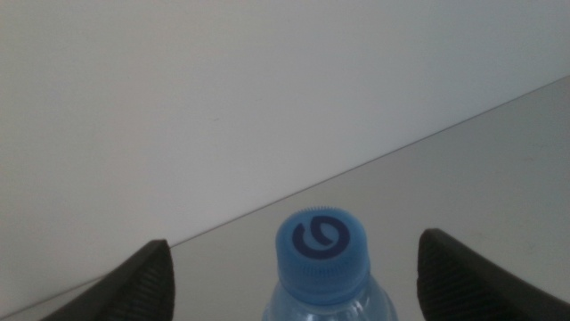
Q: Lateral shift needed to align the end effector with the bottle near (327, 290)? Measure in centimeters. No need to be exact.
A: Right 3 centimeters.
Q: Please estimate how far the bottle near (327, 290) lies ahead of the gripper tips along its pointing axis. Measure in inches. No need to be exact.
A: 6 inches.
